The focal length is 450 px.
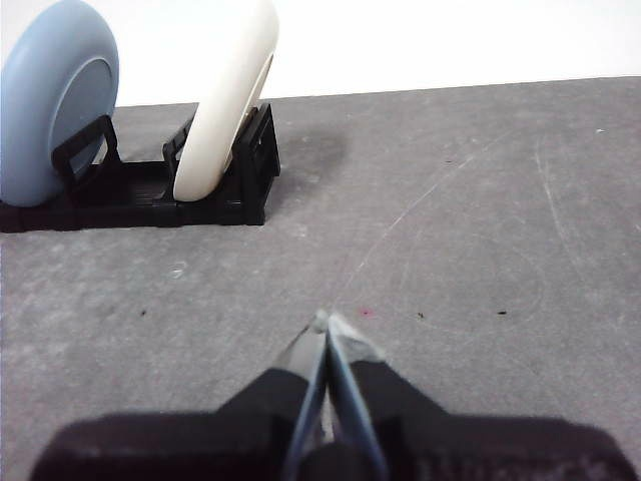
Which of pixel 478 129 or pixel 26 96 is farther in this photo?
pixel 478 129

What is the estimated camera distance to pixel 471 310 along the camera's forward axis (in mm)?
302

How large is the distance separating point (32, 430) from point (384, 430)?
261 mm

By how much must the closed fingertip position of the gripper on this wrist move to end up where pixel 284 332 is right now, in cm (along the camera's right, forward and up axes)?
(-2.9, 16.5, -3.6)

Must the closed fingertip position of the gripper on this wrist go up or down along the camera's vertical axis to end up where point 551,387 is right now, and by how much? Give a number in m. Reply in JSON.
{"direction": "down", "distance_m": 0.055}

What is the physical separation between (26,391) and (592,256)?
1.289 ft

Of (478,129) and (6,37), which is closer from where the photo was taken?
(478,129)

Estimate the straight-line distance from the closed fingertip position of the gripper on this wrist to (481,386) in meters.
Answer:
0.156

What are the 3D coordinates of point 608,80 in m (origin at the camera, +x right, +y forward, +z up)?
(0.425, 0.688, 0.241)

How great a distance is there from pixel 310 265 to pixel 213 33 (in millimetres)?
516

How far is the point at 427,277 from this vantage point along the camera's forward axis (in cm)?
33.4

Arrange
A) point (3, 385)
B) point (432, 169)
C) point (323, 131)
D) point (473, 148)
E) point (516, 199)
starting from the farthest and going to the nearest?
point (323, 131) > point (473, 148) > point (432, 169) > point (516, 199) > point (3, 385)

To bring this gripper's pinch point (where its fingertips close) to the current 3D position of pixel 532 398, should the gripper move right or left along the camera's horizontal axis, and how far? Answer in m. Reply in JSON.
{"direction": "right", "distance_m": 0.109}

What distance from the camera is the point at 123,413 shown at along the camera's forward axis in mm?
254

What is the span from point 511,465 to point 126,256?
1.268 ft

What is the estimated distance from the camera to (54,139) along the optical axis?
1.277 ft

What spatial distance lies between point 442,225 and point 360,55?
427mm

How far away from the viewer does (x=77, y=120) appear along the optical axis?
1.380 feet

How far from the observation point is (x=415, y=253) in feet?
1.185

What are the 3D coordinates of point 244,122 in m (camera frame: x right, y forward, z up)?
(-0.075, 0.408, 0.105)

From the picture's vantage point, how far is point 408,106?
660 millimetres

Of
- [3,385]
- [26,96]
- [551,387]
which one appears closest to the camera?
[551,387]

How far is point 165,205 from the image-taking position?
413 millimetres

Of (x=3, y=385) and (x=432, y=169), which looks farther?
(x=432, y=169)

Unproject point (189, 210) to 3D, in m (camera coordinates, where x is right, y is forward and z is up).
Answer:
(-0.128, 0.417, 0.026)

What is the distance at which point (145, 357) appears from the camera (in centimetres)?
28.9
